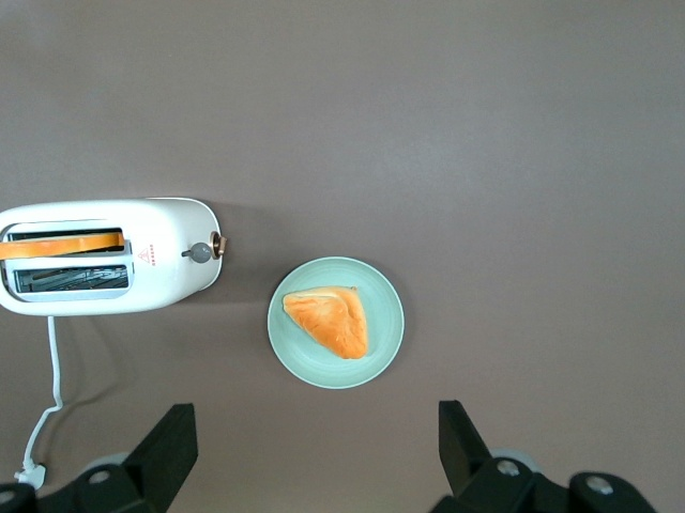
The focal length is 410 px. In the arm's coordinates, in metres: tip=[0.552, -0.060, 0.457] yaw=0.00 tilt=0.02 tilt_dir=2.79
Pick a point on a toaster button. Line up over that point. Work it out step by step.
Toaster button: at (198, 252)
Where the gripper would land: (347, 255)
Error right in the picture ~ -0.168 m
Error up in the picture ~ 0.023 m
Picture right, in the arm's axes = (cos(yaw), sin(yaw)) = (cos(0.00), sin(0.00)) = (1.000, 0.000)
Picture up, in the arm's axes = (-sin(yaw), cos(yaw)) = (0.000, 1.000)
Move = error right * picture right + error up * picture up = -0.168 * (1.000, 0.000) + 0.023 * (0.000, 1.000) = (-0.168, 0.023) m
New position = tip + move = (0.552, -0.060) + (-0.168, 0.023) = (0.384, -0.037) m
Distance to move = sqrt((-0.168)**2 + 0.023**2) = 0.170 m
Lined up before moving (within 0.02 m)? 0.170 >= 0.02, so no
